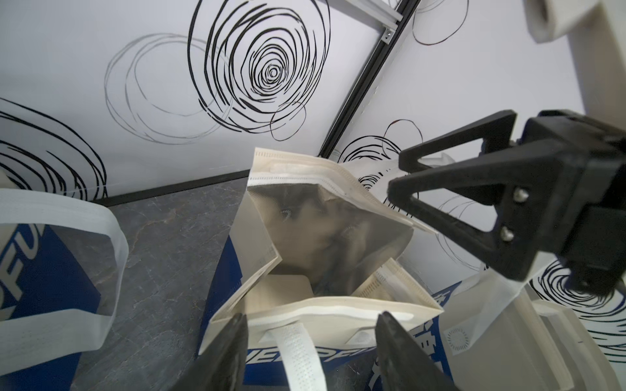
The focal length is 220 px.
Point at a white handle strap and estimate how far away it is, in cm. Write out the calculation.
Position in the image: (296, 348)
Edge pixels: (283, 365), (317, 353)
Span in pixels = √((317 − 283)² + (365 − 353)²) = 36 px
Actual span ≈ 1.9 cm
Distance from the camera = focal length × actual span ÷ span in pixels = 220 × 1.9 ÷ 36 = 11.6 cm
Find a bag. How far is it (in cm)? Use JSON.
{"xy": [64, 340], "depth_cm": 13.4}
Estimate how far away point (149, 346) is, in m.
0.302
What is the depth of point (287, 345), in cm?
12.7
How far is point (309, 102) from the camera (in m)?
0.611
